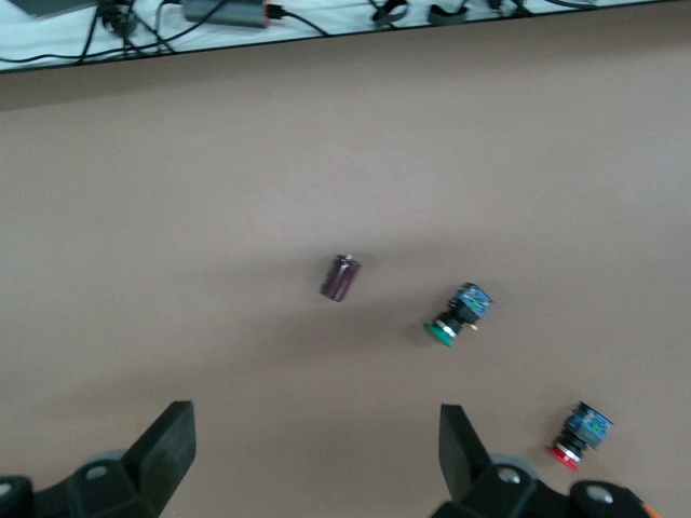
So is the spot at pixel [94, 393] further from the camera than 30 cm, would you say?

Yep

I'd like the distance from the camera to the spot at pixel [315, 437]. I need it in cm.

Somewhere near 53.5 cm.

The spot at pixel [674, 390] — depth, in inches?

The spot at pixel [674, 390] sits about 21.1 in away.

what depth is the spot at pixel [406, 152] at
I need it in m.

Roughly 0.505 m from the viewpoint.

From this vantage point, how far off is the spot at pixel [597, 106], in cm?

Roughly 50.2 cm.

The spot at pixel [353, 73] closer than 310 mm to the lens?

Nope

